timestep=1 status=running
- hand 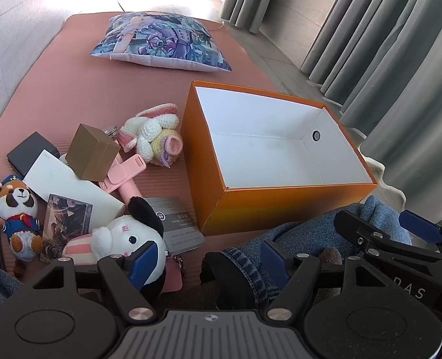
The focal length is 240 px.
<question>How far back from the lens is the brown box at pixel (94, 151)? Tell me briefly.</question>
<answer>The camera is 26.3cm from the brown box at pixel (94, 151).</answer>
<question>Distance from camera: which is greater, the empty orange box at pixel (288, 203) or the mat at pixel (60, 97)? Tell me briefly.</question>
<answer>The mat is deeper.</answer>
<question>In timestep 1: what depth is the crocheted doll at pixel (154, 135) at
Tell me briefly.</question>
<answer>I'd estimate 33.7cm.</answer>
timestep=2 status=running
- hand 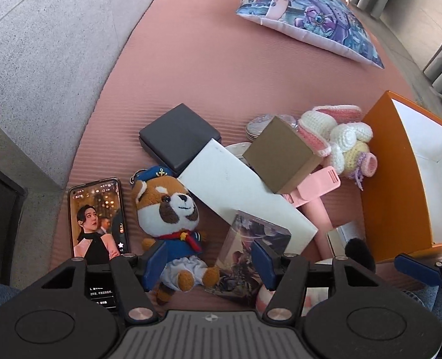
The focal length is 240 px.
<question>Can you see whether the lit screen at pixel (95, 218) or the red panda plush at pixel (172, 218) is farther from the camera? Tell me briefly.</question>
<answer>The lit screen sits farther back.</answer>
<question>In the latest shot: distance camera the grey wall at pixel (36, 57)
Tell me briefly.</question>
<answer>The camera is 16.3cm from the grey wall at pixel (36, 57).</answer>
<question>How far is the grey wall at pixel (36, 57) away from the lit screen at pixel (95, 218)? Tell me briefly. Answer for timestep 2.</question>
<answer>Approximately 19.7cm.</answer>
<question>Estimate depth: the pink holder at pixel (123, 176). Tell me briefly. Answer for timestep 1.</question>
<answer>I'd estimate 30.8cm.</answer>
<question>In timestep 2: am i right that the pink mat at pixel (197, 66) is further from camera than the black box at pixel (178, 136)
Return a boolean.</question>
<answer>True</answer>
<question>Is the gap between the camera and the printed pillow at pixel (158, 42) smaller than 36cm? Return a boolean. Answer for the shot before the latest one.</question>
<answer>False</answer>
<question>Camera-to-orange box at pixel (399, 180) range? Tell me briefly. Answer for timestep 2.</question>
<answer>I'd say 22.9cm.</answer>
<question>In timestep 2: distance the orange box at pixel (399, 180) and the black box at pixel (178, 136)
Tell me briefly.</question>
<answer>Around 27.9cm.</answer>
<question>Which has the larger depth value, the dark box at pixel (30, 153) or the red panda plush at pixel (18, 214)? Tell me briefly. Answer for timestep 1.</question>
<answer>My answer is the dark box.</answer>
